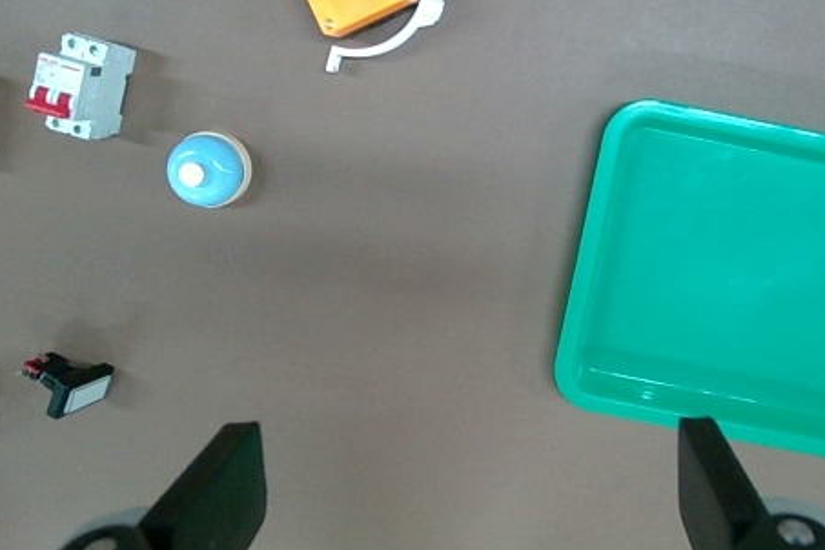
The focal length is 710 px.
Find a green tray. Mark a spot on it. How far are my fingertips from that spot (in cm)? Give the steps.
Where the fingertips would meet: pixel (471, 432), depth ≈ 16.4 cm
Green tray: pixel (778, 274), depth ≈ 59.4 cm
Ahead = object depth - fingertip depth = 59.4 - 16.4 = 43.0 cm
Right of the fingertips ≈ 23.1 cm
Down from the fingertips ≈ 2.3 cm
Total distance = √(ahead² + right² + down²) = √(43.0² + 23.1² + 2.3²) = 48.9 cm
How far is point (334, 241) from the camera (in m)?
0.60
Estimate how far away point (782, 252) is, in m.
0.59
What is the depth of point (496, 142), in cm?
58.7
